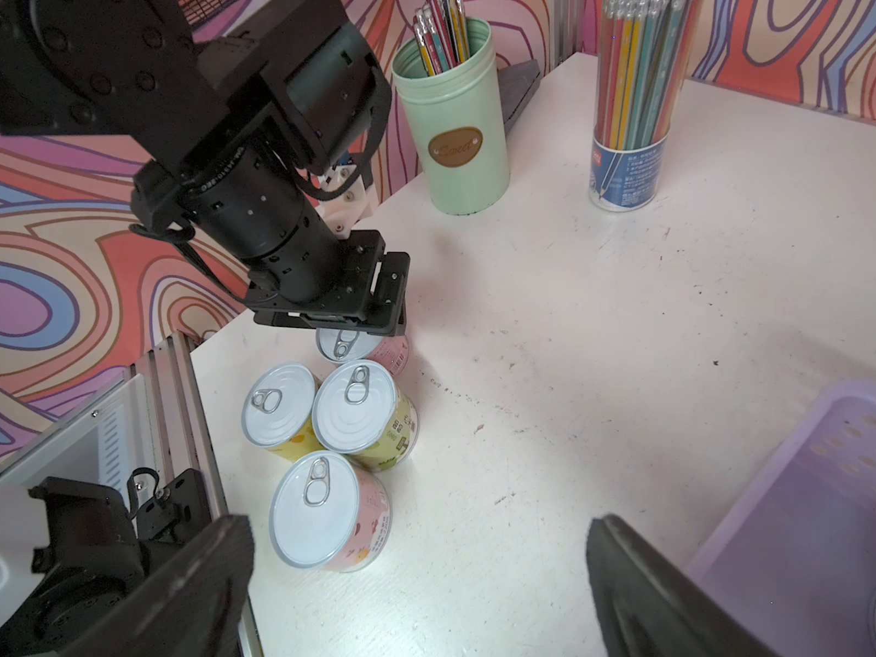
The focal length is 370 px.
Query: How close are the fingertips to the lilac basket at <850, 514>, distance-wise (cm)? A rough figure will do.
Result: It measures 30 cm.
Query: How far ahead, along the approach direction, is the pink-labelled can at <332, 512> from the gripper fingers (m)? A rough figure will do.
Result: 0.12 m ahead.
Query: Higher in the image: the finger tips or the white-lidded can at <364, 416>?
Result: In the image, the white-lidded can at <364, 416> appears higher than the finger tips.
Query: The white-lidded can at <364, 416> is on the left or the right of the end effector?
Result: The white-lidded can at <364, 416>? left.
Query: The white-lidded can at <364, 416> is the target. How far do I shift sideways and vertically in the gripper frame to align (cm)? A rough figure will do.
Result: In gripper coordinates, pointing the fingers straight at the white-lidded can at <364, 416> calls for a shift of 5 cm to the left and 10 cm down.
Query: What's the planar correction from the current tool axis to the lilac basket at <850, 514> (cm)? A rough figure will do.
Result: To line the gripper up with the lilac basket at <850, 514> in its own frame, it should move 26 cm to the right and 11 cm down.
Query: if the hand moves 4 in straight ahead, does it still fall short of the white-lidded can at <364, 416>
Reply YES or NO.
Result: YES
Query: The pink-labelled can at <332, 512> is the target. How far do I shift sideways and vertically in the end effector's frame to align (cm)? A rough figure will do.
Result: It's 7 cm to the left and 14 cm down in the gripper's frame.
